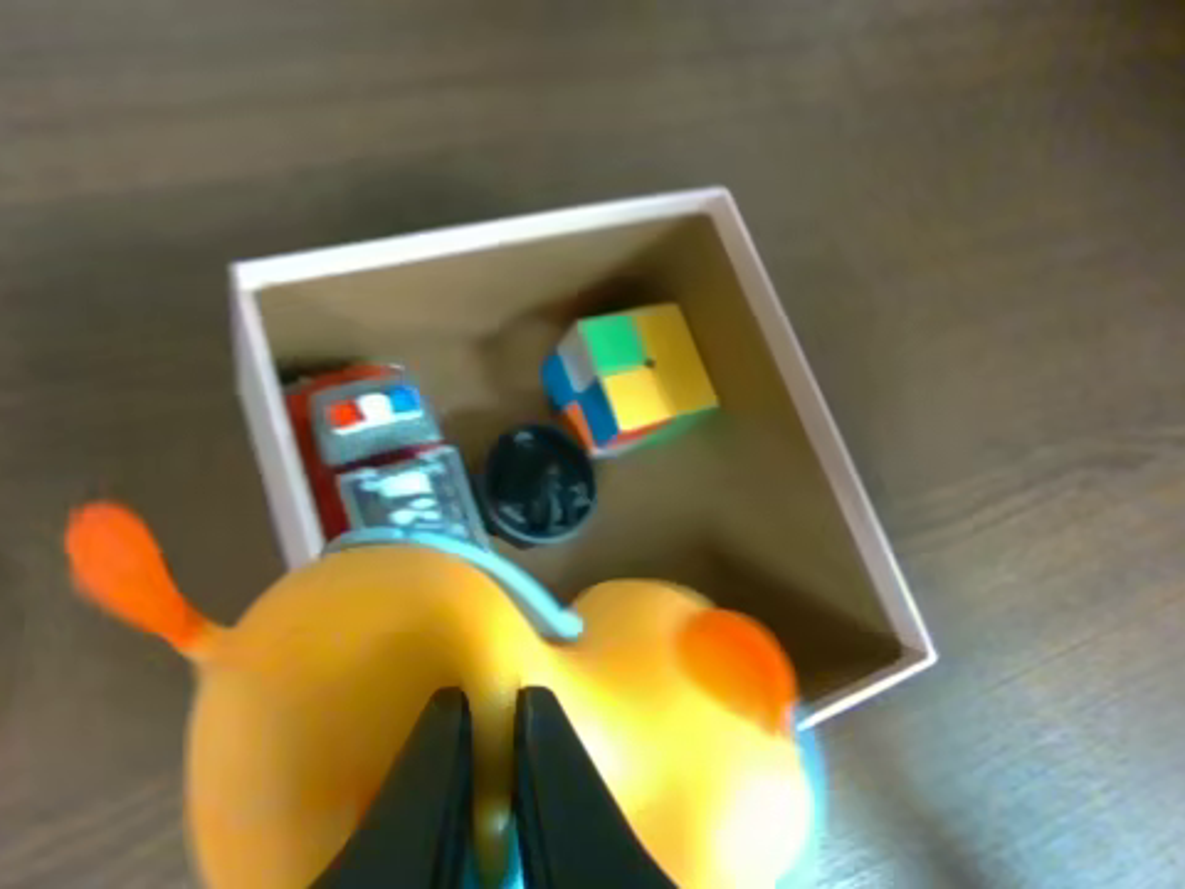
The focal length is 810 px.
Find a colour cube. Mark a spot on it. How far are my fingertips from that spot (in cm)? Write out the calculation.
Where the fingertips would meet: at (492, 730), depth ≈ 9.5 cm
Colour cube: at (628, 381), depth ≈ 32.6 cm
Ahead = object depth - fingertip depth = 32.6 - 9.5 = 23.1 cm
Right of the fingertips ≈ 5.3 cm
Down from the fingertips ≈ -6.0 cm
Straight-line distance = √(ahead² + right² + down²) = √(23.1² + 5.3² + (-6.0)²) = 24.4 cm
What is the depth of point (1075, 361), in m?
0.474
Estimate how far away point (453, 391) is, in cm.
35.8
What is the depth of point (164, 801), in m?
0.283
